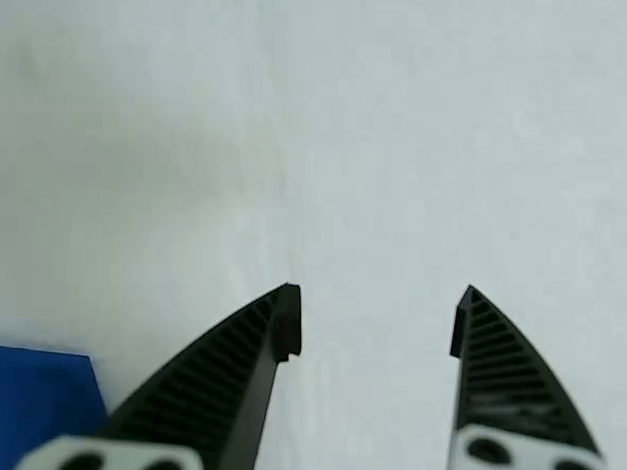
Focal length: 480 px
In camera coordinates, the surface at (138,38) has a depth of 0.224 m.
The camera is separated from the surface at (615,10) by 0.199 m.
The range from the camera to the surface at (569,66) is 0.204 m.
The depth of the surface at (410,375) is 0.231 m.
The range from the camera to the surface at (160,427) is 0.083 m.
